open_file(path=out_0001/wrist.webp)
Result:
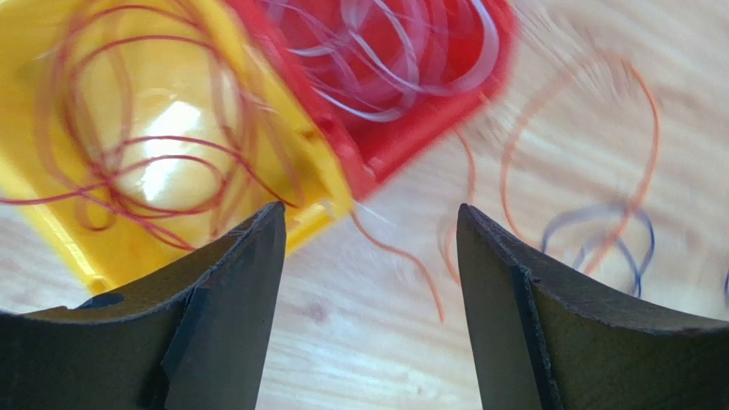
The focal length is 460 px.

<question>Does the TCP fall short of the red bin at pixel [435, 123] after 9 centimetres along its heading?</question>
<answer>yes</answer>
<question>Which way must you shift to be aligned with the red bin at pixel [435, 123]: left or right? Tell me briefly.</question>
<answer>Right, no doubt.</answer>
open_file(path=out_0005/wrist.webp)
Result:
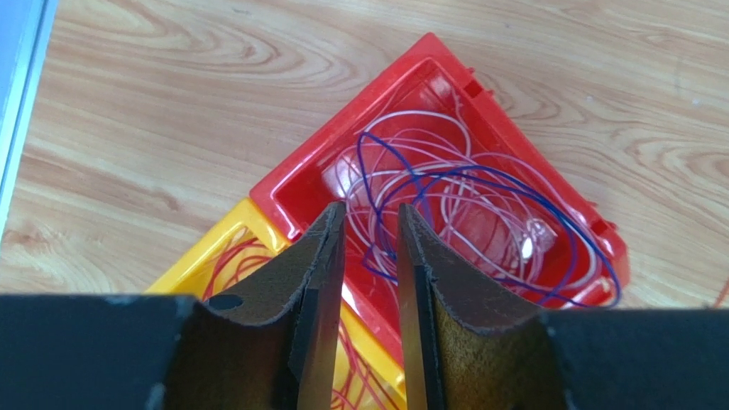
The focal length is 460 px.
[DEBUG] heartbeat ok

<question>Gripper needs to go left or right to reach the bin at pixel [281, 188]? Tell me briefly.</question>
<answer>Going by the photo, left.</answer>
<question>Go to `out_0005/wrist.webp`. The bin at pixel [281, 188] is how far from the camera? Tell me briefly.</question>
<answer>I'd estimate 22.5 centimetres.</answer>
